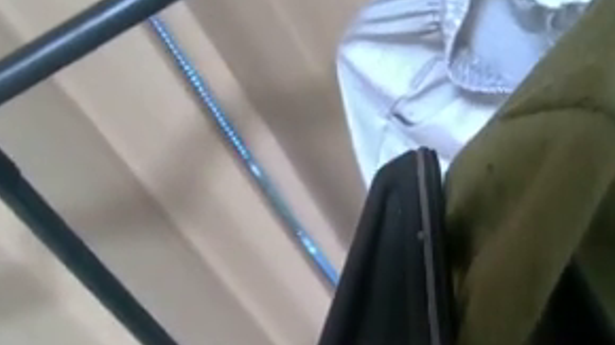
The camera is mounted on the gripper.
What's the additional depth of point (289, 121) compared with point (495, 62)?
roughly 17.5 centimetres
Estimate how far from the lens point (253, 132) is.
roughly 70.2 centimetres
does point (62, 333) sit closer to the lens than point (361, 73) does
no
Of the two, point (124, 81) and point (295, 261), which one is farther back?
point (295, 261)
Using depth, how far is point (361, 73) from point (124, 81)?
roughly 21.0 centimetres
